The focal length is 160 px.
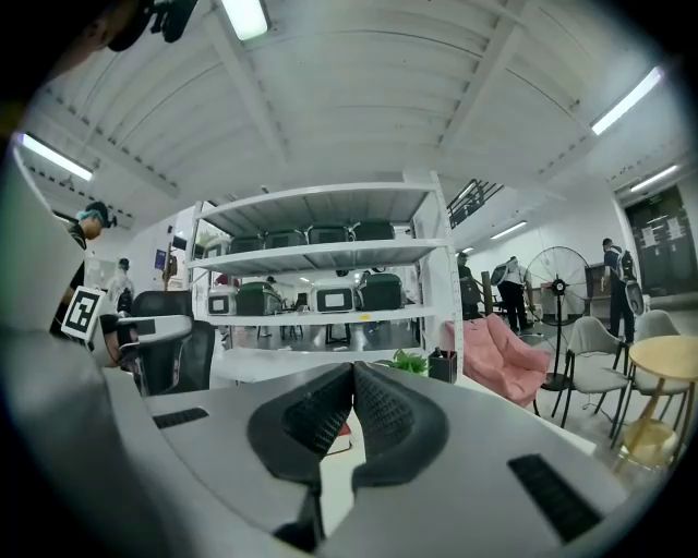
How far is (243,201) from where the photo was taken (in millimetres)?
1053

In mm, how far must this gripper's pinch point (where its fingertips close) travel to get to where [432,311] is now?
957

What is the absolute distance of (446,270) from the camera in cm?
141.6

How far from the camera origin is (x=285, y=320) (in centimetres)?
94.1

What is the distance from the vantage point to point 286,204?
1175 mm

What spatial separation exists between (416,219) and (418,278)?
0.60m

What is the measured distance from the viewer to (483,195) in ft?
11.59

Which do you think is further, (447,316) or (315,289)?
(447,316)

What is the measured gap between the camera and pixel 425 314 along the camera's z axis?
0.93m

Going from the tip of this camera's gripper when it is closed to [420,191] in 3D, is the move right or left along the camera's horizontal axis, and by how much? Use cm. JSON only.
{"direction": "right", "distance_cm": 49.0}

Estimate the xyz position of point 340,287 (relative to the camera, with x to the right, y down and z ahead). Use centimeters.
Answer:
(-8.8, 4.5, 111.1)

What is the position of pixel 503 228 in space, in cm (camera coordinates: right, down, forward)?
(423.3, -148.4, 360.7)

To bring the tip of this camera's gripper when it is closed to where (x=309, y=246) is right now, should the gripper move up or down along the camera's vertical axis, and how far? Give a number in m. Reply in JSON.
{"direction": "up", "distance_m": 0.262}

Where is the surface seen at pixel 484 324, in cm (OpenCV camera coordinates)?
(128.2, 42.8, 134.1)

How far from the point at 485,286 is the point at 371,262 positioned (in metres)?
3.70

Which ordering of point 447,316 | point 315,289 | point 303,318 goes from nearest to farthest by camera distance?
point 303,318 → point 315,289 → point 447,316

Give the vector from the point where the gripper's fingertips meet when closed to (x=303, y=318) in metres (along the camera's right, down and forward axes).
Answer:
(-0.289, 0.173, 0.832)

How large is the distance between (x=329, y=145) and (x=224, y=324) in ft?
7.09

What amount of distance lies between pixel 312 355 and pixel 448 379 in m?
1.21

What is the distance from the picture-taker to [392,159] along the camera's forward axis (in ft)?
5.81

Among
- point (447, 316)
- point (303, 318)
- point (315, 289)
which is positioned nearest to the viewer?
point (303, 318)

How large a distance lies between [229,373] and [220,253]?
93.1 centimetres

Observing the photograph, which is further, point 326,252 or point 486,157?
point 486,157

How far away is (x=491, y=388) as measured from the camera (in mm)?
776

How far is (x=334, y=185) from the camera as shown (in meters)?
1.04

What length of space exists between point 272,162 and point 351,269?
1769 mm

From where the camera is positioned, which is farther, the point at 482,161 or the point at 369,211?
the point at 482,161
